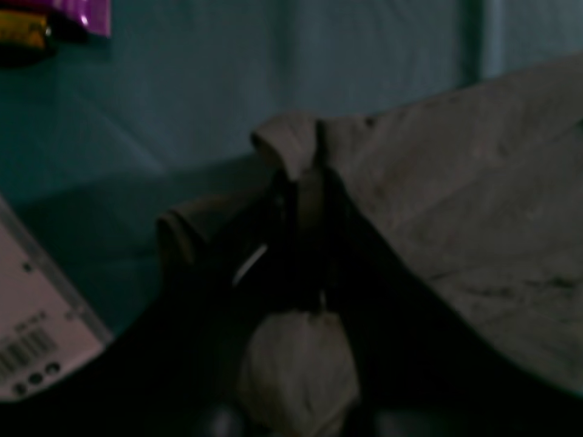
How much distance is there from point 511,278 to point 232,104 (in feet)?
0.63

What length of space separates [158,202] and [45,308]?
0.06m

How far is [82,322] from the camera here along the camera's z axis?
13.2cm

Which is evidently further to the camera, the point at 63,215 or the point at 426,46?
the point at 426,46

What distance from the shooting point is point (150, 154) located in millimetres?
148

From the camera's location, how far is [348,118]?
0.17m

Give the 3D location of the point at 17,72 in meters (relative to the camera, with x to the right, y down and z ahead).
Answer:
(-0.107, -0.057, 0.133)

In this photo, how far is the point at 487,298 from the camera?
19.4cm

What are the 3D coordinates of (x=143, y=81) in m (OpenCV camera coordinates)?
(-0.064, -0.059, 0.146)

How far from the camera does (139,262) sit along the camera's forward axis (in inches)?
5.87

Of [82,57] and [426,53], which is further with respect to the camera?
[426,53]

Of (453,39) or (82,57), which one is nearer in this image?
(82,57)

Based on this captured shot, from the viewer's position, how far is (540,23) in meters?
0.21

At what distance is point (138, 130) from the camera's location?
0.478 feet

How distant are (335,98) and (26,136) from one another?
0.14 m

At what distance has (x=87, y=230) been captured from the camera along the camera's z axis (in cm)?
14.3

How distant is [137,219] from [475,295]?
0.616ft

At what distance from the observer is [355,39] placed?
0.17 m

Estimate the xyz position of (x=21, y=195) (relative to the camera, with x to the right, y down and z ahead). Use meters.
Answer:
(-0.107, -0.009, 0.135)

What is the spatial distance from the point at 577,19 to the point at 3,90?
0.34 metres

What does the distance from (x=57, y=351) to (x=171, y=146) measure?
0.09 metres
